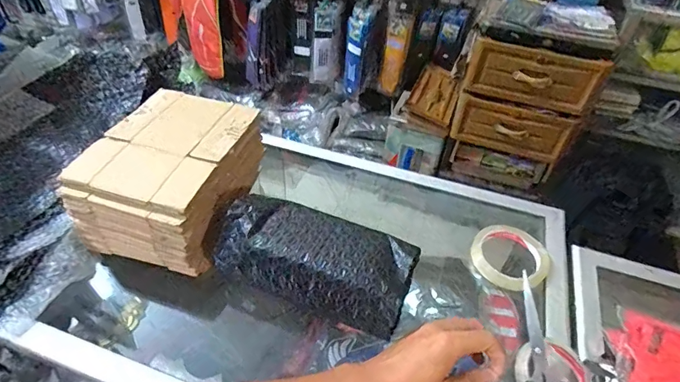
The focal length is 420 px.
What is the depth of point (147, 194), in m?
0.50
